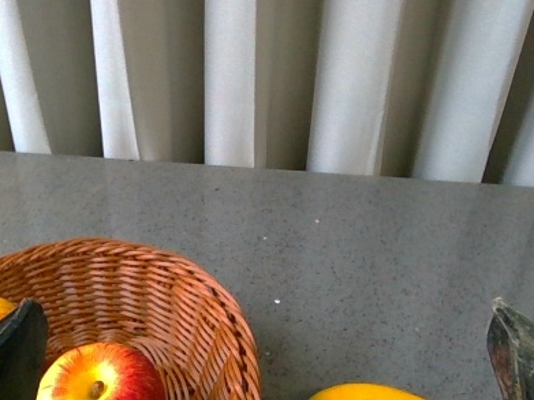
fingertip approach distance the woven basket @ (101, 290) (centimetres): 24.9
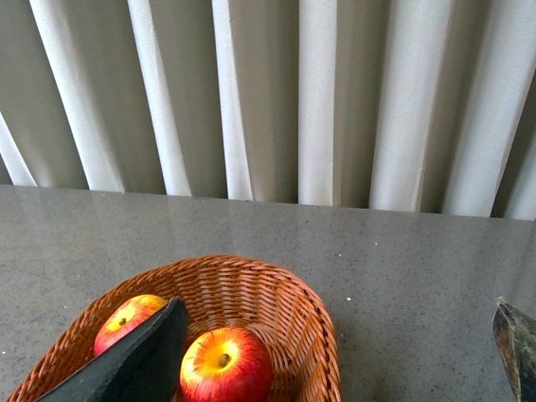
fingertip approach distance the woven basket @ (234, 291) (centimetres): 24.9
